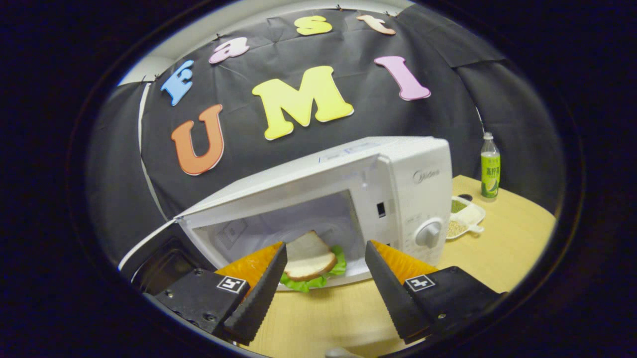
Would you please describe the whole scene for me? A two-fingered gripper with orange and black fingers is in front of a table, with a sandwich and some lettuce between its fingers. Behind it is a white appliance with its door open, and a bottle with a green label stands to the right. Colourful letters are fixed to a black cloth backdrop.
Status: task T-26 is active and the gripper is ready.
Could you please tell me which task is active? Task T-26
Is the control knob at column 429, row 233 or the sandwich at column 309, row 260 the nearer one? That's the control knob.
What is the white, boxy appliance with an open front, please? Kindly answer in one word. Microwave
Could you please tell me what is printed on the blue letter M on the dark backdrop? The letter M is actually yellow, not blue, and nothing can be seen printed on it.
